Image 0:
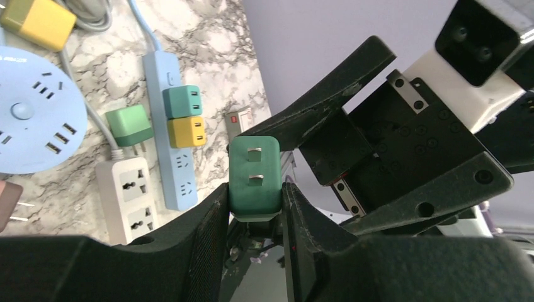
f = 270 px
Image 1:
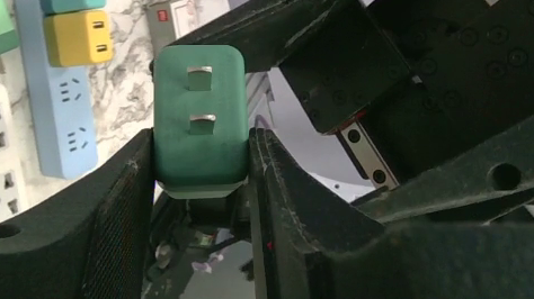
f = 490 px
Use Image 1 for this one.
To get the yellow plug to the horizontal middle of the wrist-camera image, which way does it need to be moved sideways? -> right
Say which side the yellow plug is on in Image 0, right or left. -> left
